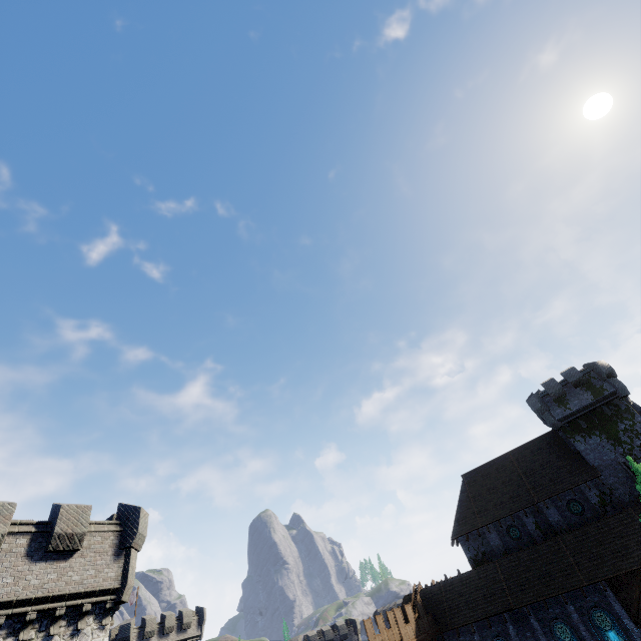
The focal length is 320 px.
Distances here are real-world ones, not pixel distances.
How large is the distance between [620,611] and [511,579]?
23.6 ft

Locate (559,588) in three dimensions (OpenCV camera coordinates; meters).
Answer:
(18.92, 21.22, 25.39)

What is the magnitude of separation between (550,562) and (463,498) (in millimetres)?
9753

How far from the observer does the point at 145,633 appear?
39.2 m

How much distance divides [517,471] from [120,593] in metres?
36.1

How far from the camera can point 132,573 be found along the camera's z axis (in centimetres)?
1606

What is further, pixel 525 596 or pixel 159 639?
pixel 159 639

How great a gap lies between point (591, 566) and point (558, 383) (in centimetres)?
1539

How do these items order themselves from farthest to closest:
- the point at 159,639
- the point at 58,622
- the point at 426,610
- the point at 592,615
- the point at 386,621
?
the point at 386,621
the point at 159,639
the point at 426,610
the point at 592,615
the point at 58,622

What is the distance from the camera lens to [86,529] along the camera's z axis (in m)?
15.2

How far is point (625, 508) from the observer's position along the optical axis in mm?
27203

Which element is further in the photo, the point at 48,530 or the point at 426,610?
the point at 426,610

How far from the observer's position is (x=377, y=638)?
88.5 feet

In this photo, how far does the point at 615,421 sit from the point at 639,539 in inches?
381

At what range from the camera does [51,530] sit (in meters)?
14.5

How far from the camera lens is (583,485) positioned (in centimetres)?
2928

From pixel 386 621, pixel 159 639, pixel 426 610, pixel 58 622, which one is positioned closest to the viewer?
pixel 58 622

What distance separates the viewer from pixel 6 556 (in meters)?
13.2

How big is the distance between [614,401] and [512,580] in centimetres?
1891

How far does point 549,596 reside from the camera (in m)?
25.4

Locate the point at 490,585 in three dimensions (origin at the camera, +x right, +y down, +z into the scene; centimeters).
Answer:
(1525, 2380, 2880)

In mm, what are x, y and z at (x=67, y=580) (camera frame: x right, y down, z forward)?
(-11127, 11435, 14102)
